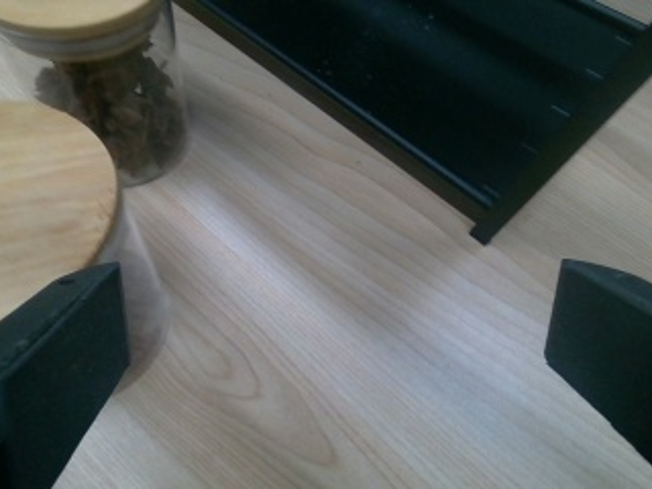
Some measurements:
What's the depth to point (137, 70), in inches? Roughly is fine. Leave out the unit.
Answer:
6
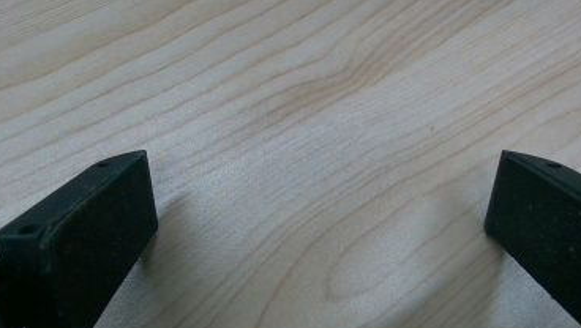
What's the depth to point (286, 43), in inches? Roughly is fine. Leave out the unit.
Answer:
5
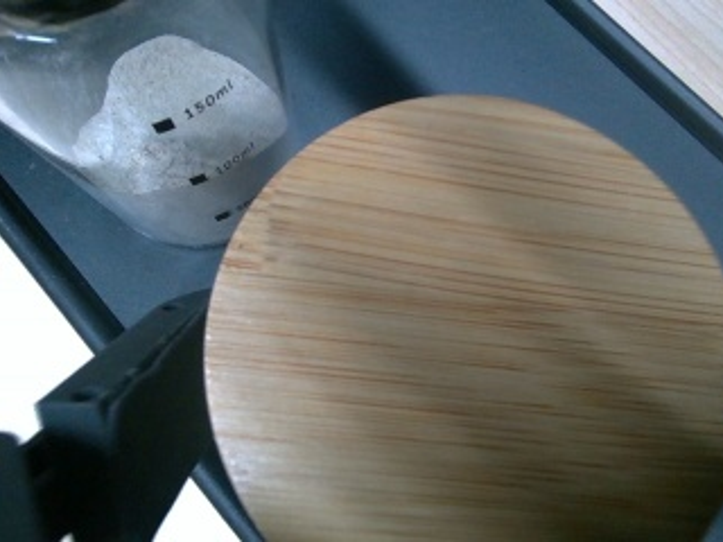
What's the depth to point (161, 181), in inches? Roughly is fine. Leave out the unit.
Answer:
4
